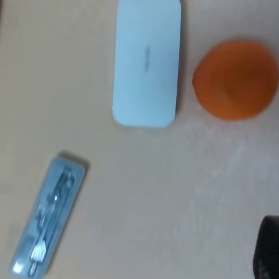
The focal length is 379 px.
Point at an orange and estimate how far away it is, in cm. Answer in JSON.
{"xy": [236, 77], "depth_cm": 31.8}
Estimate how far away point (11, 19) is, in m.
0.37
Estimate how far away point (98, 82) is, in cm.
35.6
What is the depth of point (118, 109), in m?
0.35
